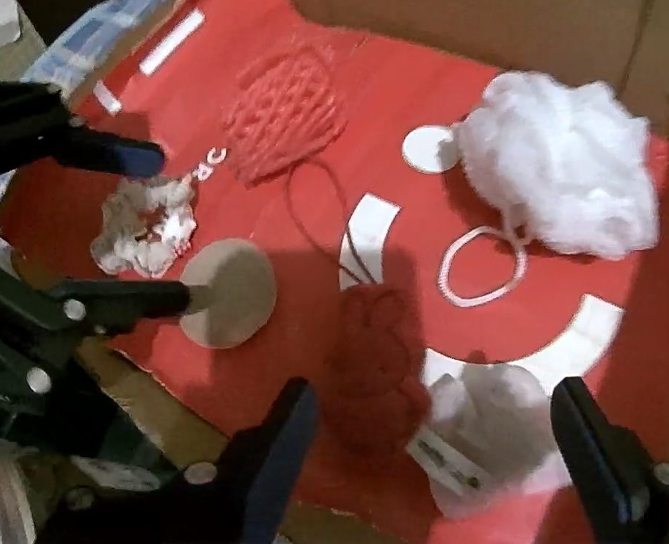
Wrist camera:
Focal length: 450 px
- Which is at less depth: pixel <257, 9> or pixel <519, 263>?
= pixel <519, 263>
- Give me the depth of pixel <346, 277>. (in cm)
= 20.7
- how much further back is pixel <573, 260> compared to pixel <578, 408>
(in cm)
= 9.9
